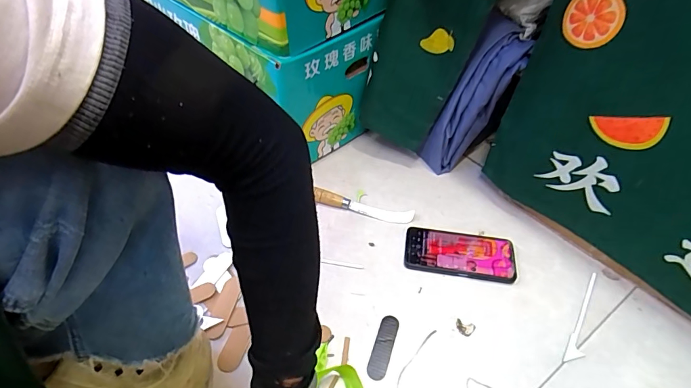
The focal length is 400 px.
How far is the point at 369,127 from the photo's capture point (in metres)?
0.758

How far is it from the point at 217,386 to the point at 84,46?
18.44 inches

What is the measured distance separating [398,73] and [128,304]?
21.37 inches

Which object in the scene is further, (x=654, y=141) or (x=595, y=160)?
(x=595, y=160)

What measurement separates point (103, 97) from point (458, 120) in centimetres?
61.0

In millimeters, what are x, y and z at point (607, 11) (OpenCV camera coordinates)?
(295, -206, 462)

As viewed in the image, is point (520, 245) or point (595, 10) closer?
point (595, 10)

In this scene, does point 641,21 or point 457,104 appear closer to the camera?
point 641,21

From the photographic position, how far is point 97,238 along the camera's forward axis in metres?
0.246

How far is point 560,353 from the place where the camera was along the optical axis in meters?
0.538

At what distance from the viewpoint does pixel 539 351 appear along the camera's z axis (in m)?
0.541

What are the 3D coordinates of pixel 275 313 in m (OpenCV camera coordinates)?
(-0.049, 0.082, 0.275)

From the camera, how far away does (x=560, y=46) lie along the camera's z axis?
0.523 m

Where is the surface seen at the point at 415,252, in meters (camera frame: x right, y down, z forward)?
(0.108, 0.091, 0.635)

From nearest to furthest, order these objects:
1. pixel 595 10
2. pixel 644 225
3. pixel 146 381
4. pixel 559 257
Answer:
pixel 146 381 → pixel 595 10 → pixel 644 225 → pixel 559 257

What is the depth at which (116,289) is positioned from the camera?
0.350 metres

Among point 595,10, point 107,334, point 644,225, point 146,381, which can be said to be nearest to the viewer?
point 107,334

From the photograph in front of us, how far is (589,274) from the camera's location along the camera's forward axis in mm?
621

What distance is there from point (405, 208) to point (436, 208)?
54 mm

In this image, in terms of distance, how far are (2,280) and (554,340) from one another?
594 mm

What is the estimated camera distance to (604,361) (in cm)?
53.5

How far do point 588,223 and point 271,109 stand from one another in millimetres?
545

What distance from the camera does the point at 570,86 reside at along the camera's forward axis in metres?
0.533
